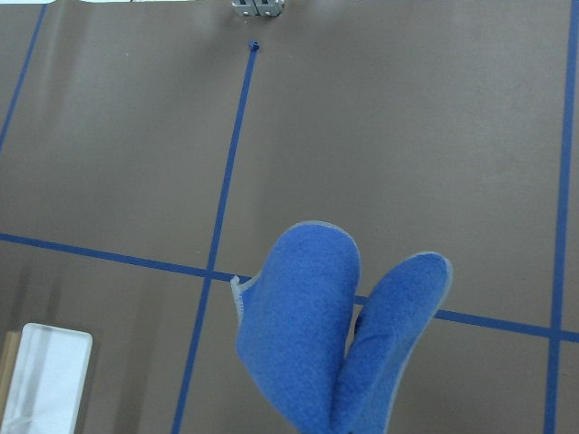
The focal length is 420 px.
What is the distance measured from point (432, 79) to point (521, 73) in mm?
101

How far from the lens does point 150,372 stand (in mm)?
531

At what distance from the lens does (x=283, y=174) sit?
548 mm

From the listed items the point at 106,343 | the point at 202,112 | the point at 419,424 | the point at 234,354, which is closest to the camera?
the point at 419,424

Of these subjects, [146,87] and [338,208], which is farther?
[146,87]

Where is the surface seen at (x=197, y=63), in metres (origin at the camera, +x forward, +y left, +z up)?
(0.619, 0.134, 0.224)

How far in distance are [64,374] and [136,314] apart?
4.91 inches

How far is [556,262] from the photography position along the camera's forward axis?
450 millimetres

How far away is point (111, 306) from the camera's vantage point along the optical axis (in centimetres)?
56.5

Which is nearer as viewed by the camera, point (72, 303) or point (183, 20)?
point (72, 303)

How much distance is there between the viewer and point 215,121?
0.590m

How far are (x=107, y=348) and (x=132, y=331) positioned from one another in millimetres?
40

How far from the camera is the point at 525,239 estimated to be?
0.463 meters

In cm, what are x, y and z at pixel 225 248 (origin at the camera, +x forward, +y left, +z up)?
(54.5, 8.2, -4.0)

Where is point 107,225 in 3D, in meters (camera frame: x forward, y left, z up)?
(0.595, 0.255, -0.012)

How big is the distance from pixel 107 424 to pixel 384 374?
0.498 meters

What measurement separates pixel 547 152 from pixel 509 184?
0.055 meters

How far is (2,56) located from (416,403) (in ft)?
2.719

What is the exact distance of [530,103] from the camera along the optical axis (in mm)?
494

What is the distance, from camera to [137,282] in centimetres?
56.4

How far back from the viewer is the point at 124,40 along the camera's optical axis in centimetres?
66.2

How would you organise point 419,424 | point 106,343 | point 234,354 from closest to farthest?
1. point 419,424
2. point 234,354
3. point 106,343

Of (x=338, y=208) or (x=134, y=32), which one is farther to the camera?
(x=134, y=32)
